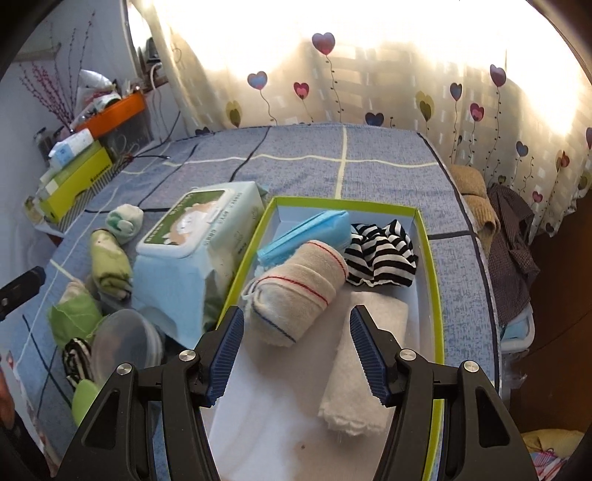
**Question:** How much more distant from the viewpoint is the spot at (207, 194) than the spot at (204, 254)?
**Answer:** Around 0.050 m deeper.

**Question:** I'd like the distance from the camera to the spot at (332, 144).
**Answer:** Somewhere near 0.378 m.

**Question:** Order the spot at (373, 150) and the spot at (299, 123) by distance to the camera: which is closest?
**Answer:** The spot at (373, 150) is closer.

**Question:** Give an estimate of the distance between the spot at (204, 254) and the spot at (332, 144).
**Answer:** About 0.328 m apart.

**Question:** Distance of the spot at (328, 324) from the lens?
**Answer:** The camera is 0.170 m from the spot at (328, 324).

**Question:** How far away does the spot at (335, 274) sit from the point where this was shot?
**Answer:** Its depth is about 0.160 m.

